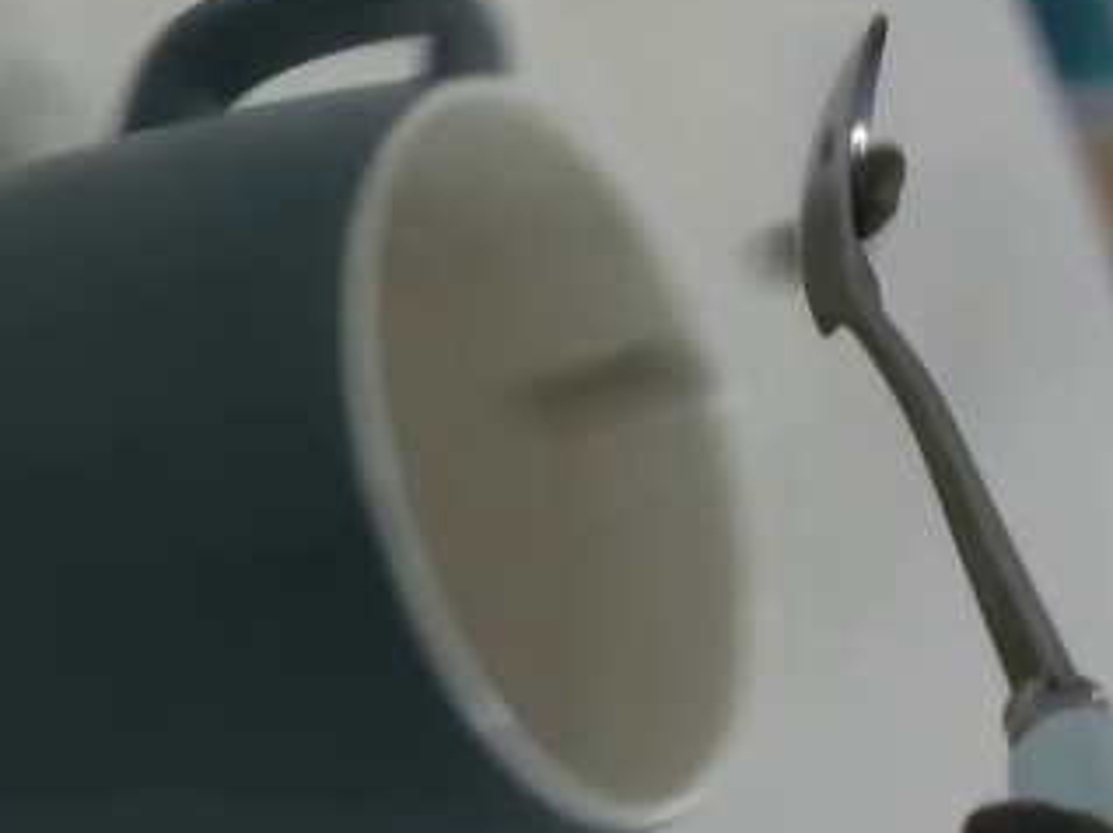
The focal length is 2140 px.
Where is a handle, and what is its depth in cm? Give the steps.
Location: (278, 22)
Edges: (145, 59), (483, 4)
Size in pixels = √((483 − 145)² + (59 − 4)²) = 342 px
Physical size ≈ 4.4 cm
Depth = focal length × physical size ÷ size in pixels = 2140 × 4.4 ÷ 342 = 27.5 cm
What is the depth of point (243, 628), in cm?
20.3
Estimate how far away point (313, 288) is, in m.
0.205
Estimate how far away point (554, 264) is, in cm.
25.9
